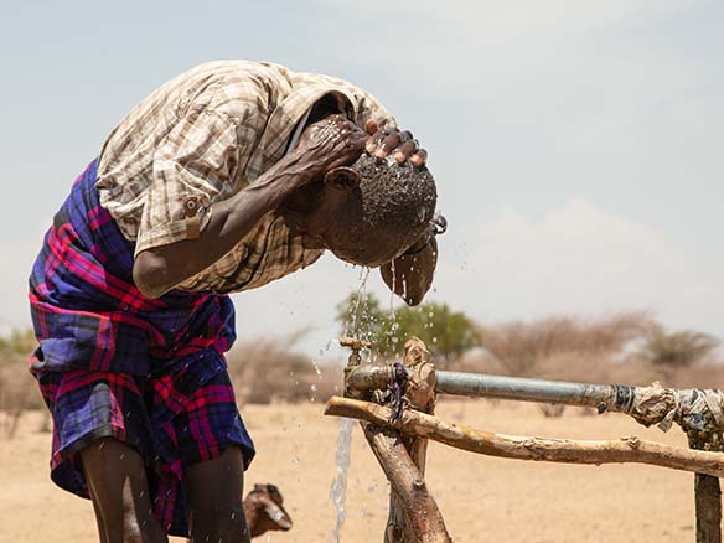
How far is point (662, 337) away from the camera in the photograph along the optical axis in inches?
1085

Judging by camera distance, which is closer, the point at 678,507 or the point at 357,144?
the point at 357,144

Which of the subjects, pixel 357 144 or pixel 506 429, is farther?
pixel 506 429

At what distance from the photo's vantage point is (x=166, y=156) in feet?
8.96

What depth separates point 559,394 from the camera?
10.7 ft

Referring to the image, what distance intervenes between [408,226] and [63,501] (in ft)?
29.9

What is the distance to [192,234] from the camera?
266 centimetres

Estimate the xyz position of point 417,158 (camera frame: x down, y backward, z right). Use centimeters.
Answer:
(-26, -292, 13)

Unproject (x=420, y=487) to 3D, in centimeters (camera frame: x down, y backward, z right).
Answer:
(49, -286, 13)

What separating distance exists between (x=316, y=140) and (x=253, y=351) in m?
24.6

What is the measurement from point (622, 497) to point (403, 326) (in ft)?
24.0

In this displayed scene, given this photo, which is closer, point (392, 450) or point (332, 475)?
point (392, 450)

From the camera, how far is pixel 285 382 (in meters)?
27.1

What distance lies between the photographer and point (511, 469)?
509 inches

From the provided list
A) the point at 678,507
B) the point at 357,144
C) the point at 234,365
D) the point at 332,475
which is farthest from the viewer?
the point at 234,365

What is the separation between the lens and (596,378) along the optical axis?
22567 millimetres

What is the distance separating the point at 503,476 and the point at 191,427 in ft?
30.4

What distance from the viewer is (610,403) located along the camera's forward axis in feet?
10.7

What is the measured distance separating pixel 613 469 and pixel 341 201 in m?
10.2

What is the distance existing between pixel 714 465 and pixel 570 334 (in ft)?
80.4

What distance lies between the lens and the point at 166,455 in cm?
335

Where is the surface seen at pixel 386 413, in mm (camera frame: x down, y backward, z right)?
(331, -2946, 56)

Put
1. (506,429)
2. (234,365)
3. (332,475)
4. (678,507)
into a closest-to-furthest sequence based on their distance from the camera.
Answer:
(678,507)
(332,475)
(506,429)
(234,365)
